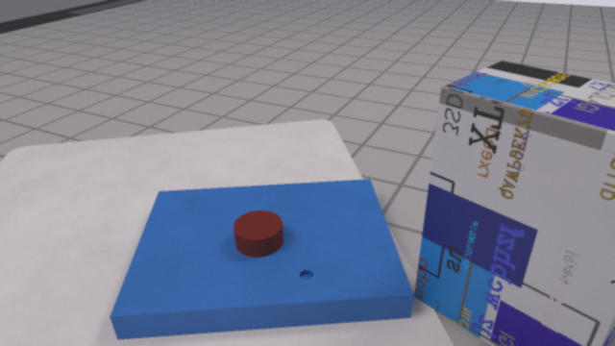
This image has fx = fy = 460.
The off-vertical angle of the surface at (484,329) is 0°.
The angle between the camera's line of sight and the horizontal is 30°.
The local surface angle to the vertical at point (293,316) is 0°.
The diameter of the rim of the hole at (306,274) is 0.3 inches.
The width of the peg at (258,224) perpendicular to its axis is 1.1 inches.
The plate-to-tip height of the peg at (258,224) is 0.5 inches.
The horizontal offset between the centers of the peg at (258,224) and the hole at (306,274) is 1.6 inches.
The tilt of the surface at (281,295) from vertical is 90°.
